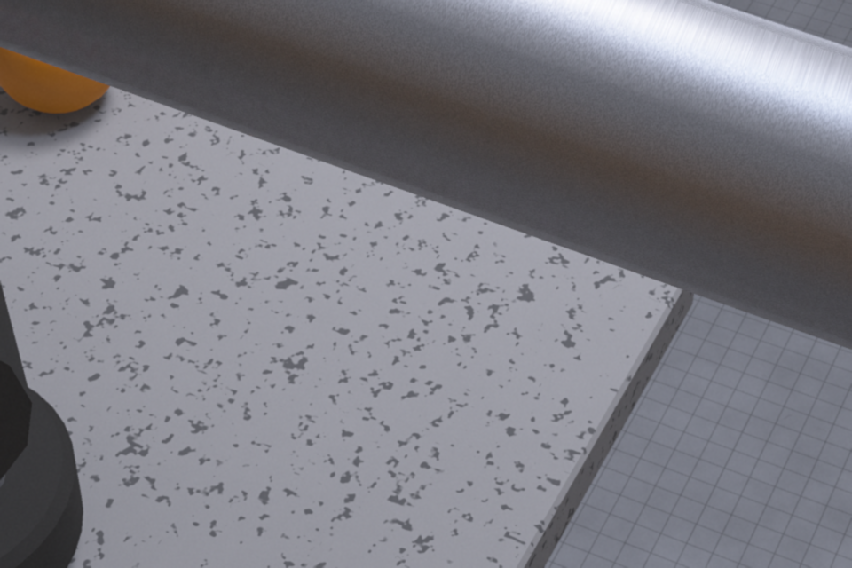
Question: Between the surface at column 89, row 513 and the surface at column 829, row 255, which is further from where the shot was taken? Tell me briefly.
Answer: the surface at column 89, row 513

Question: Tell me if the surface at column 68, row 521 is beyond 340 mm from the camera. Return a boolean.
Answer: True

Question: is the surface at column 729, row 382 further away than 3000 mm from cam
Return a boolean.
Answer: False

